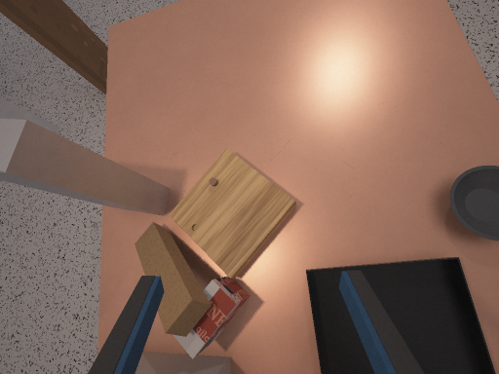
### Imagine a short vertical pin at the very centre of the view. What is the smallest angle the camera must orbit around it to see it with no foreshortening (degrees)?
70 deg

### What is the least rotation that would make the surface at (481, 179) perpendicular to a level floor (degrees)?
50 deg

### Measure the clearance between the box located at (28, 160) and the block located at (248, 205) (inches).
1.1 inches

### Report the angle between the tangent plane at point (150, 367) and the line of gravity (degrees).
0 deg

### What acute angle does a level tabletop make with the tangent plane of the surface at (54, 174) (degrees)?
90 deg

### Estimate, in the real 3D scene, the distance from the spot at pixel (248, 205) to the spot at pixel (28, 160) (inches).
9.8 inches

